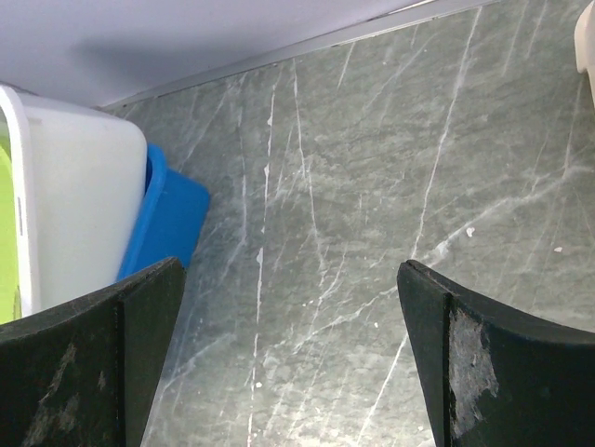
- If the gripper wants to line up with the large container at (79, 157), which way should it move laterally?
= left
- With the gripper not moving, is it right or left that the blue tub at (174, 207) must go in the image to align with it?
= right
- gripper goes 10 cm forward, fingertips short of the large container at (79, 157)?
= yes
